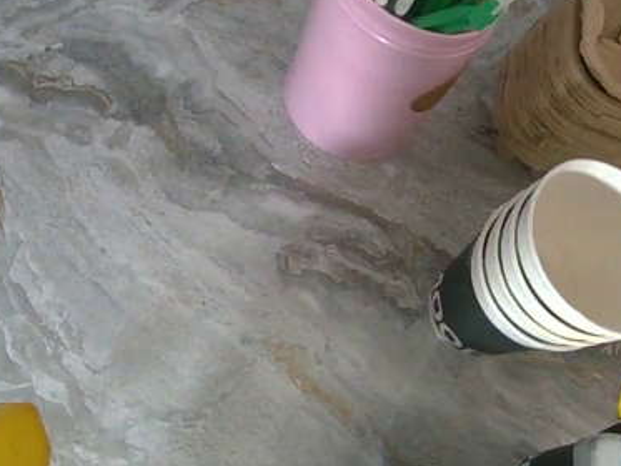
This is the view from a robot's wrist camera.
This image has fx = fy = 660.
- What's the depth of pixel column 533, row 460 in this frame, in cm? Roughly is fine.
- Approximately 40 cm.
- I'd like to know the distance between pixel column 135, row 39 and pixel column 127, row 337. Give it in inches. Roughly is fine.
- ~8 in
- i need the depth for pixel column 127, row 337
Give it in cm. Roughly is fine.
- Roughly 40 cm.
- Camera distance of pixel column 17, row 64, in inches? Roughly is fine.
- 18 in or so.
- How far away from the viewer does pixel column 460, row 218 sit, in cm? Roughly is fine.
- Maybe 48 cm.
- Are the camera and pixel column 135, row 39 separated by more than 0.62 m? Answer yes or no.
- no
